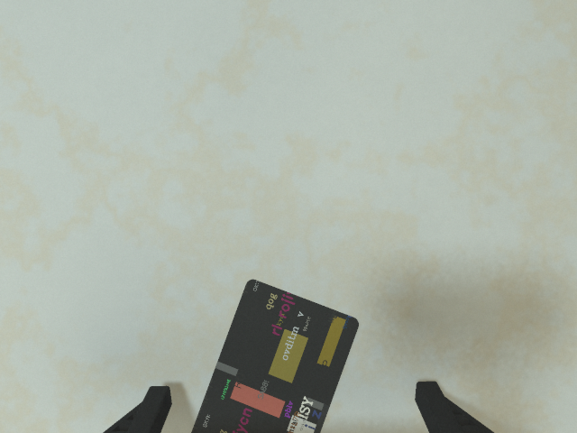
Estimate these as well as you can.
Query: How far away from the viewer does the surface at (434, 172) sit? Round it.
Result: 6 inches.
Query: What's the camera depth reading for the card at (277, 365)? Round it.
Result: 6 inches.
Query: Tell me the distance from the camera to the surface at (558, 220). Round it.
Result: 6 inches.
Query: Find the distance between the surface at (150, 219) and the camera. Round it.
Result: 7 inches.
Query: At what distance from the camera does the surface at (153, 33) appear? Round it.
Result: 7 inches.
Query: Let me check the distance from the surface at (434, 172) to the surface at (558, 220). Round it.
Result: 2 inches.
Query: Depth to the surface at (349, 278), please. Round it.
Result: 6 inches.
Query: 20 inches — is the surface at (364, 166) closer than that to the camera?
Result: Yes.
